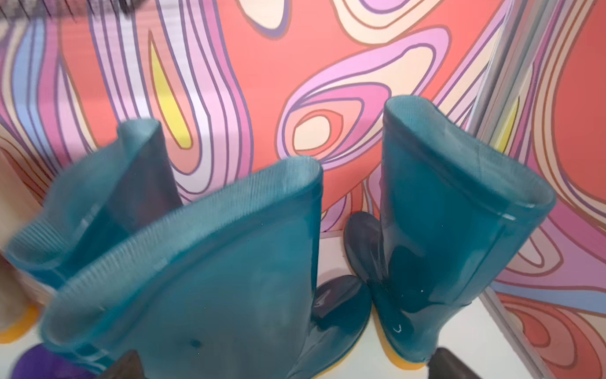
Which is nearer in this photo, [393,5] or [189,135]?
[393,5]

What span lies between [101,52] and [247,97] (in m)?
0.185

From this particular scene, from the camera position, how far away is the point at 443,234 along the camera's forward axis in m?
0.244

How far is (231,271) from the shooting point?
7.24 inches

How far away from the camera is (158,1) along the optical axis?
1.116ft

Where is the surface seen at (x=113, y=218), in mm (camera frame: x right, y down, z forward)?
(-130, 18, 195)

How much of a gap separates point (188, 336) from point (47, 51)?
38.2cm

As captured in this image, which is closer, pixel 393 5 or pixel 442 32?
pixel 393 5

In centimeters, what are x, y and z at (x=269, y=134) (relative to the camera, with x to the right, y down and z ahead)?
(-5.3, -7.8, 45.4)

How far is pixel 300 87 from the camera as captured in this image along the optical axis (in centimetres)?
42.1

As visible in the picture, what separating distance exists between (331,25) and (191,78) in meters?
0.193

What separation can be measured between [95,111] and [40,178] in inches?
5.84

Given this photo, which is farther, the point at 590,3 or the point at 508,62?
the point at 508,62

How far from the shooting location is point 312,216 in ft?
0.693

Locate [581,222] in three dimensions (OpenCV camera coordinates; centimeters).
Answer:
(32.4, 3.7, 36.1)

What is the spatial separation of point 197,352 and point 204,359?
1.3 centimetres

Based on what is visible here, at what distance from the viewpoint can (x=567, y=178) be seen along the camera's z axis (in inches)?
14.60

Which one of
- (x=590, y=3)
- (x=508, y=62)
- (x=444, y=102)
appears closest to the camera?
(x=590, y=3)

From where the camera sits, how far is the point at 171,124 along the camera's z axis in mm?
424

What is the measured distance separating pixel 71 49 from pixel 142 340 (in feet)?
1.204

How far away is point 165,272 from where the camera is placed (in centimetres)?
15.3

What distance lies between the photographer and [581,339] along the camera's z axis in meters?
0.375

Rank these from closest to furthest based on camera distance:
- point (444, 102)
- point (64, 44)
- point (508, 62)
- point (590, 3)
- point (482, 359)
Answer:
point (590, 3) < point (64, 44) < point (482, 359) < point (508, 62) < point (444, 102)
